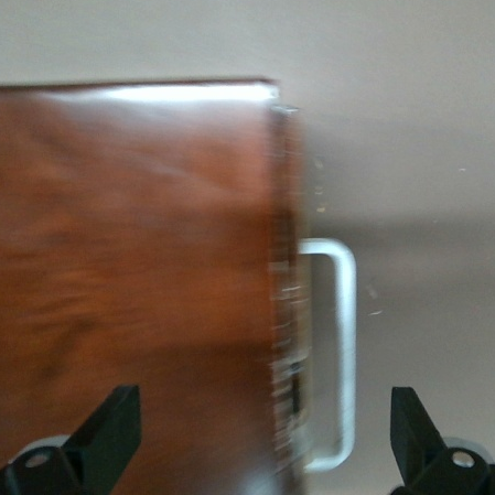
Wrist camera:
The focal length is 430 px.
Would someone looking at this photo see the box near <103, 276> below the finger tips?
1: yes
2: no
2
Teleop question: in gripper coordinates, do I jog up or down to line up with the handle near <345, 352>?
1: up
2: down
2
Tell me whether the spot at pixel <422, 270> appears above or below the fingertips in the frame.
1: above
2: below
1
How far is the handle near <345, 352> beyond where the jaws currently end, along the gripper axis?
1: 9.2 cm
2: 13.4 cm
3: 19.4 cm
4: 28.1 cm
4
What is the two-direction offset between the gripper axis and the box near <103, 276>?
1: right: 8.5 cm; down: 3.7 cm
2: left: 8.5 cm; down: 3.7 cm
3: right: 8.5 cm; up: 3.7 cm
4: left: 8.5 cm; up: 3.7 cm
4
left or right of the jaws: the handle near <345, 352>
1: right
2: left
1
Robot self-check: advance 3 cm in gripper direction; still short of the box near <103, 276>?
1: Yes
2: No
1
